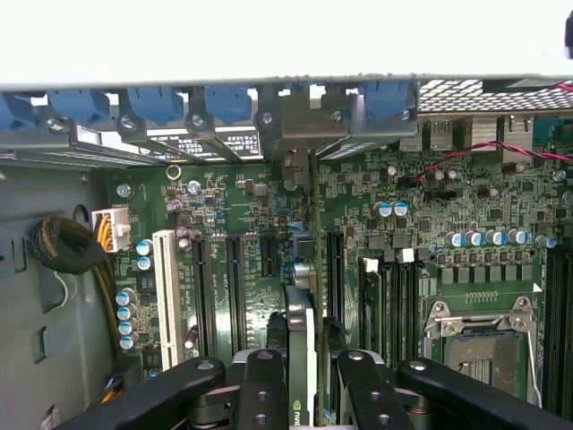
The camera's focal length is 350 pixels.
Where along the depth axis is the spot at (97, 34), counting from the camera? In cm, please. No need to be exact. -> The range from the camera to the spot at (97, 34) is 6 cm.
I wonder if the motherboard seen at (241, 206) is further away from the camera than the spot at (70, 165). Answer yes or no. -> yes
How far away from the viewer does the gpu sit? In cm, please. No need to be exact. -> The distance from the camera to the gpu is 15 cm.
Depth order question: does the spot at (143, 398) come after the processor socket going away from the camera? Answer yes or no. -> no
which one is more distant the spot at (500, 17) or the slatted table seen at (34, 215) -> The camera can't see the slatted table from here.
